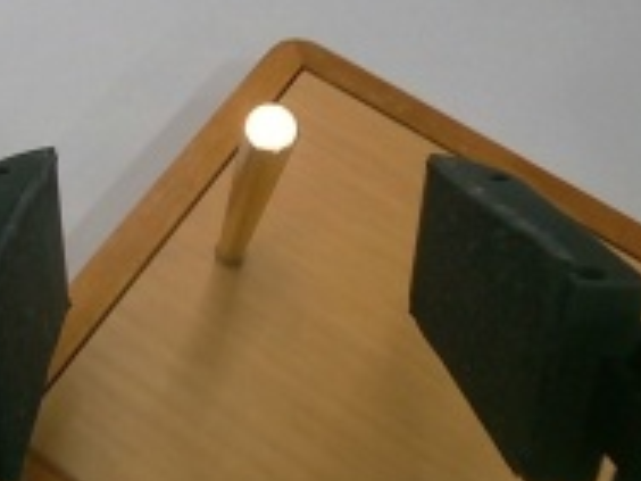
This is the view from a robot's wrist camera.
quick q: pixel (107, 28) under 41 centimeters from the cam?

yep

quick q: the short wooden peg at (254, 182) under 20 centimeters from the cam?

yep

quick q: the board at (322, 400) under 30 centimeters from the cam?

yep

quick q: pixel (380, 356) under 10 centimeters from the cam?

nope

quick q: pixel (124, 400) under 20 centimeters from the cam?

yep

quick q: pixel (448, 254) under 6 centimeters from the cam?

nope

